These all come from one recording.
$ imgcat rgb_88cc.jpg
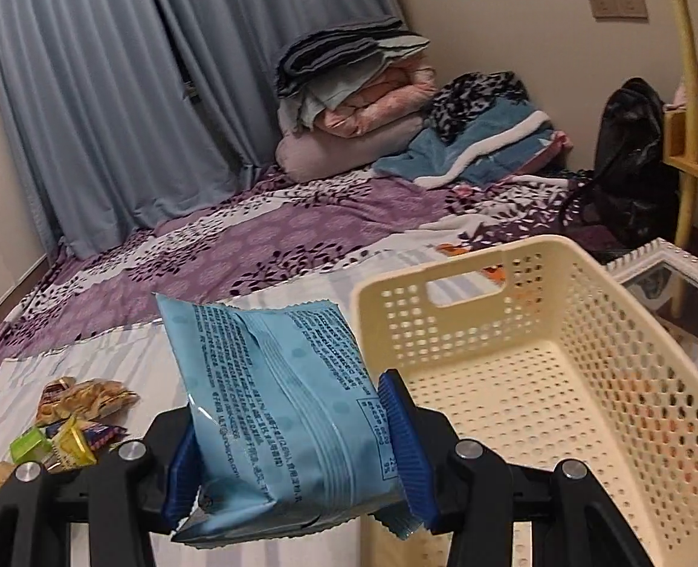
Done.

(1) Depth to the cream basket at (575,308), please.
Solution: 27.2cm
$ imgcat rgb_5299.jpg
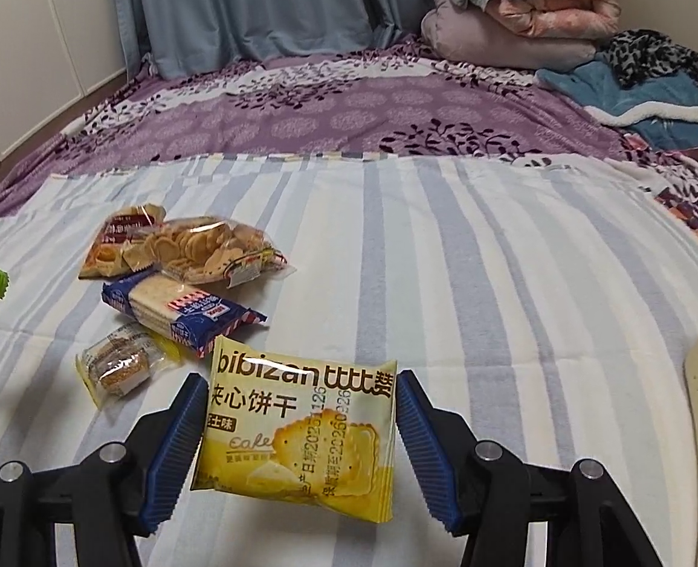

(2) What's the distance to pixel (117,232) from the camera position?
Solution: 28.7cm
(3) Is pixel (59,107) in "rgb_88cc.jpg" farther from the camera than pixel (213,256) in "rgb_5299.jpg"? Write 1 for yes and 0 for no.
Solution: 1
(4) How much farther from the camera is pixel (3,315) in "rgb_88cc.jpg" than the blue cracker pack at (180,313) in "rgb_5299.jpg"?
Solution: 71.4cm
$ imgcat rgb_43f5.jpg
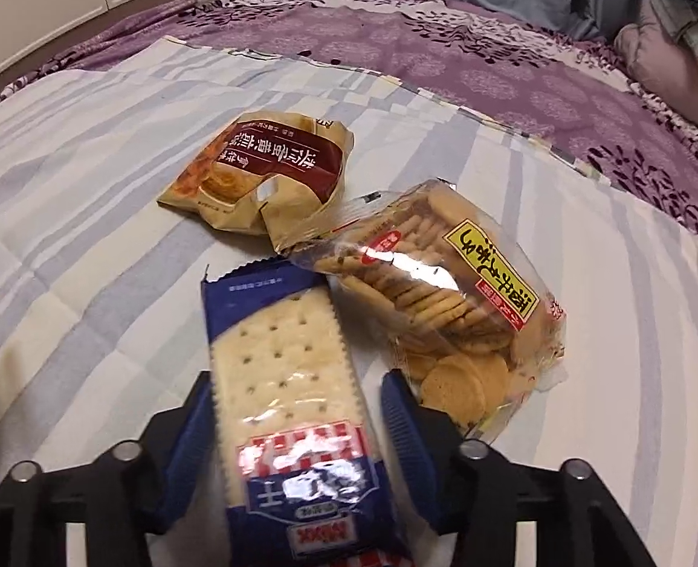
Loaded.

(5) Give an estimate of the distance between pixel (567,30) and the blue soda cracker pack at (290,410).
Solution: 127.2cm
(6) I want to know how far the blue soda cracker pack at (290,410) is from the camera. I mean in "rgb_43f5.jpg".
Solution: 10.1cm
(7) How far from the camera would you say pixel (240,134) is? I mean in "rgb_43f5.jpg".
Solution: 16.6cm
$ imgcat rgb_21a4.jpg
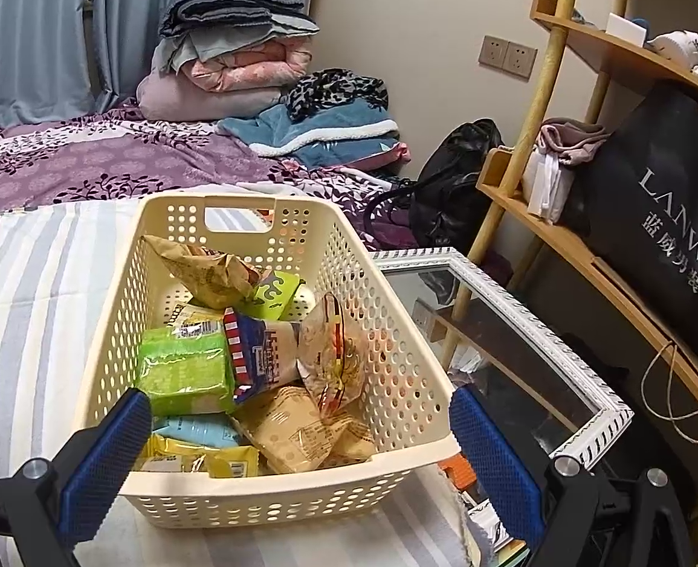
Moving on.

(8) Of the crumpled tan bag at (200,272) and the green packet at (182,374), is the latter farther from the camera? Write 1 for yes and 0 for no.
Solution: 0
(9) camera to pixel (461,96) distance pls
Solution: 91.8cm
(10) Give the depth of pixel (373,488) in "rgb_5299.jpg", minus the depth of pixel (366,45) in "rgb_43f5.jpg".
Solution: -44.4cm
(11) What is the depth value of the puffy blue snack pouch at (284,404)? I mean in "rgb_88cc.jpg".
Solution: 9.4cm
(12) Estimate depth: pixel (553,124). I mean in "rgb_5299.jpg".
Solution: 66.0cm
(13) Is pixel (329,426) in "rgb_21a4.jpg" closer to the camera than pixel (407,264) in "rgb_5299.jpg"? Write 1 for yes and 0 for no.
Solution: 1
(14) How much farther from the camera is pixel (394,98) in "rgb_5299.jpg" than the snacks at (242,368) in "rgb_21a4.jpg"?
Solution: 57.7cm
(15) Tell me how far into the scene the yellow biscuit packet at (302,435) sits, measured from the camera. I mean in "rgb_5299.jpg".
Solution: 10.1cm
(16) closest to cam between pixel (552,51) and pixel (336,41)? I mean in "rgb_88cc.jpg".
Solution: pixel (552,51)
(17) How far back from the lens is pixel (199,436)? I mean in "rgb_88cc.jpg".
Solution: 8.1cm
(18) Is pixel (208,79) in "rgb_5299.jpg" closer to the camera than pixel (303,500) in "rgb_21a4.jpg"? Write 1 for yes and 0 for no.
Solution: 0
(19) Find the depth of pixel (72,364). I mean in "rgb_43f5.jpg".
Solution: 11.9cm
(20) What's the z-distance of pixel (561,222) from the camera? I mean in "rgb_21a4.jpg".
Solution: 54.1cm
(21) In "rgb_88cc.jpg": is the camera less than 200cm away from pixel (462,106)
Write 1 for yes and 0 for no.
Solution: 1
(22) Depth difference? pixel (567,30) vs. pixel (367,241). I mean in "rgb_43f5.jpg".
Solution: 67.2cm
